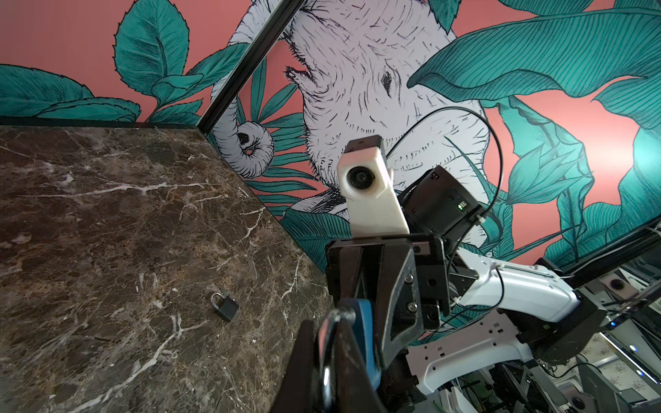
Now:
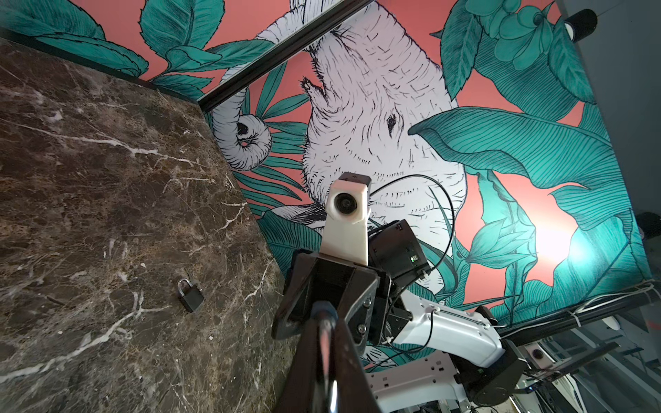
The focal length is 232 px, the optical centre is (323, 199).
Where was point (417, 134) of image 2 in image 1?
[417, 83]
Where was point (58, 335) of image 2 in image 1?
[110, 367]
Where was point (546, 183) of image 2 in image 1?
[585, 88]
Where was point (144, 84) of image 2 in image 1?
[141, 126]
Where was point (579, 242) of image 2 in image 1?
[646, 144]
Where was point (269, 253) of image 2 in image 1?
[298, 249]
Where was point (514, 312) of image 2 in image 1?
[578, 245]
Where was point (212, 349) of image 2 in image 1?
[257, 351]
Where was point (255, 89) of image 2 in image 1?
[244, 95]
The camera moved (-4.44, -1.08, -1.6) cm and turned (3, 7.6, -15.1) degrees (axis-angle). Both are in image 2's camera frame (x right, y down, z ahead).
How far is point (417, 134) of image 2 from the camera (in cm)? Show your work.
Same point in image 1: (417, 83)
Lens distortion: small, but non-square pixels can throw off triangulation
Estimated depth ≈ 66.5 cm
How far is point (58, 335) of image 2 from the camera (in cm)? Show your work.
Same point in image 1: (110, 367)
Lens distortion: small, but non-square pixels can throw off triangulation
Estimated depth ≈ 23.4 cm
